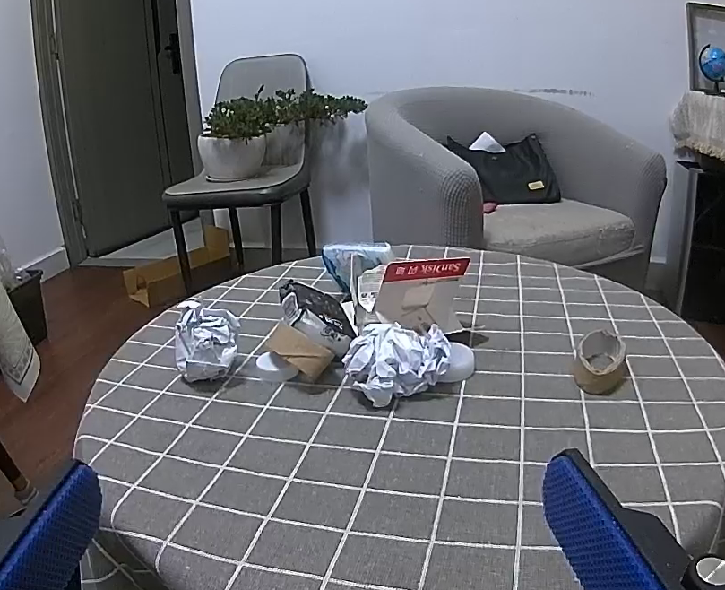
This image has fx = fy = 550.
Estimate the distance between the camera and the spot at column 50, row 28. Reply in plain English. Looks like 207.5 cm.
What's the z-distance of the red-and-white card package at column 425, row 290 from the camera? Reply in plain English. 42.9 cm from the camera.
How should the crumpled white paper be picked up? Grip it gently around its sides.
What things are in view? A cloth-covered table with crumpled paper, packaging and cardboard rolls, plus a chair with a potted plant, an armchair with a dark bag, a door and a globe.
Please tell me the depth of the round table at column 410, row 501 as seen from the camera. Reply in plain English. Around 26.5 cm.
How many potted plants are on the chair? Just one.
